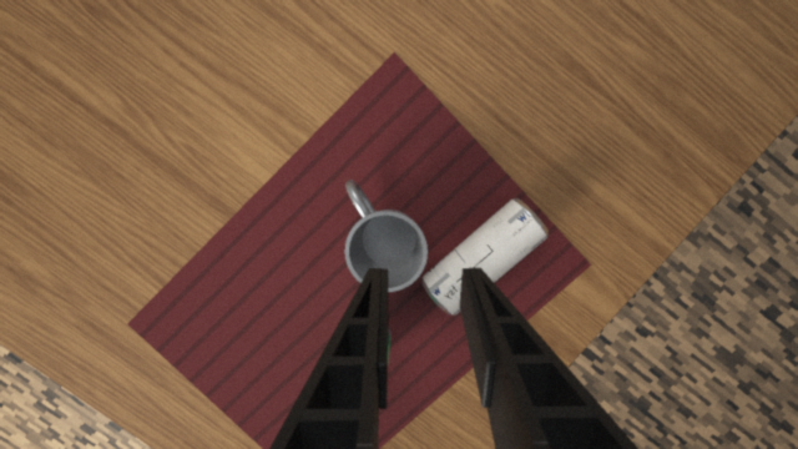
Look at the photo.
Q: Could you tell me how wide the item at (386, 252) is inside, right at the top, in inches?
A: 2.8
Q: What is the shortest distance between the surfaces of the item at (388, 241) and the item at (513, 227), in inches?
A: 0.6
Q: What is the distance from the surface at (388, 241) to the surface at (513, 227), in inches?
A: 5.4
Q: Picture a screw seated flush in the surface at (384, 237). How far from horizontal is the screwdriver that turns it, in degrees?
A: 90
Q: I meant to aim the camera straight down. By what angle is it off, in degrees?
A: 9
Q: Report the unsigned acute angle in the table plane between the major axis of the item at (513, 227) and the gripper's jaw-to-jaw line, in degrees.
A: 42
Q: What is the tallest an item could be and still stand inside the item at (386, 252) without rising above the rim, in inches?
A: 2.5
